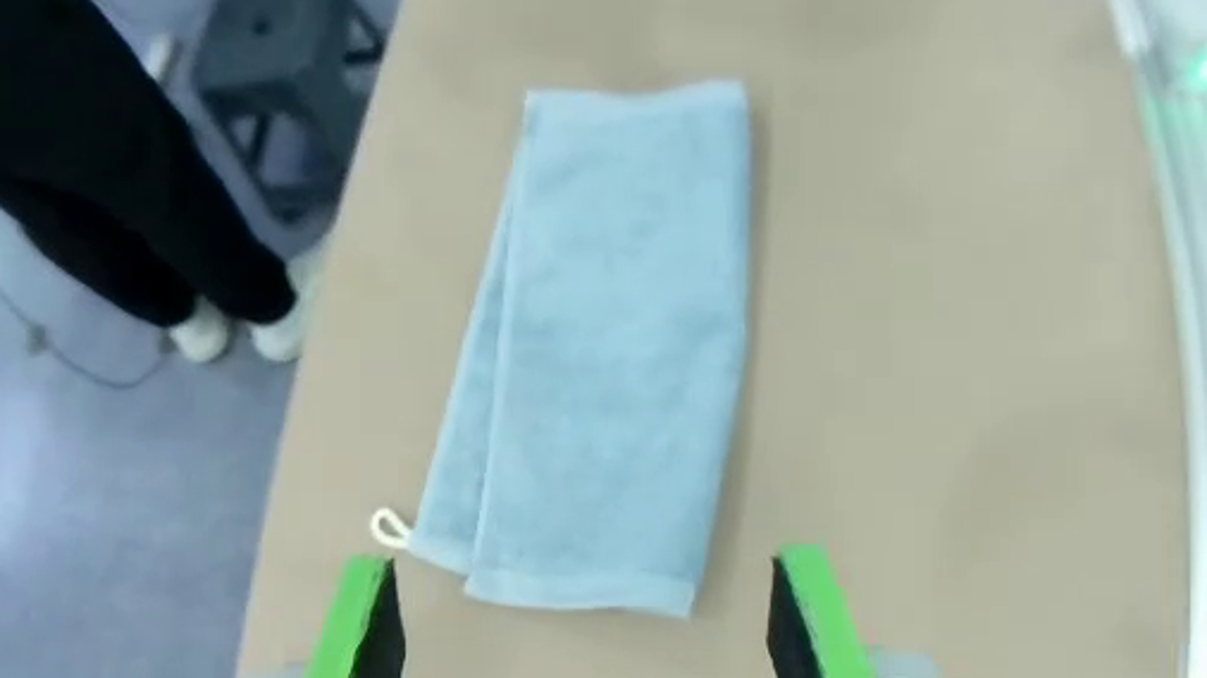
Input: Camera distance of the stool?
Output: about 1.353 metres
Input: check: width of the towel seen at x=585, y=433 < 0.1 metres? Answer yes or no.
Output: no
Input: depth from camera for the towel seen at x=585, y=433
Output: about 0.531 metres
